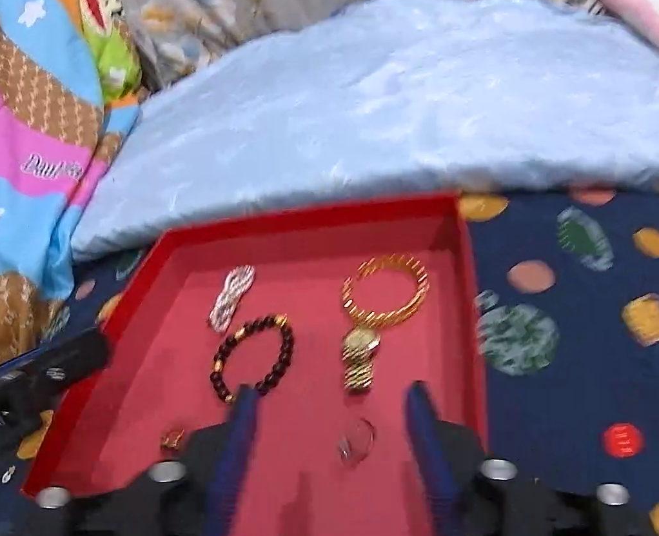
**Question:** What depth does the camera see pixel column 586, row 184 at (mm)? Answer in a sentence.
**Answer:** The depth is 298 millimeters.

**Question:** What depth does the camera see pixel column 152, row 226 at (mm)? Answer in a sentence.
**Answer:** The depth is 383 millimeters.

**Question:** What depth does the camera see pixel column 78, row 389 at (mm)? Answer in a sentence.
**Answer:** The depth is 215 millimeters.

